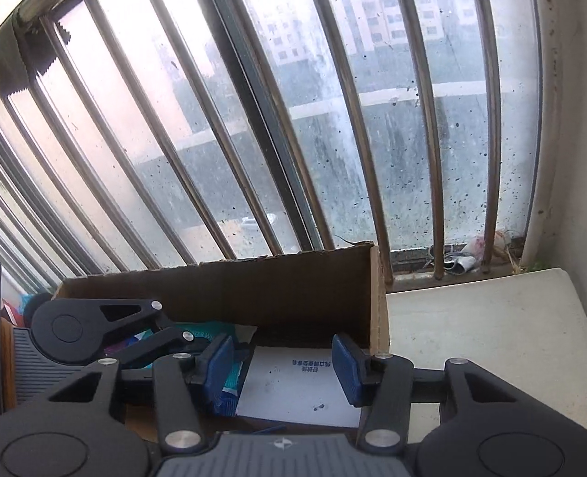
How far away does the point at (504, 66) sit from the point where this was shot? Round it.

~51 cm

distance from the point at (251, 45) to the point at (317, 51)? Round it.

~11 cm

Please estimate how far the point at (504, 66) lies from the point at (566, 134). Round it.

~21 cm

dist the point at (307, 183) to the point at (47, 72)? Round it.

~64 cm

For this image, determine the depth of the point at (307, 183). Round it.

~68 cm

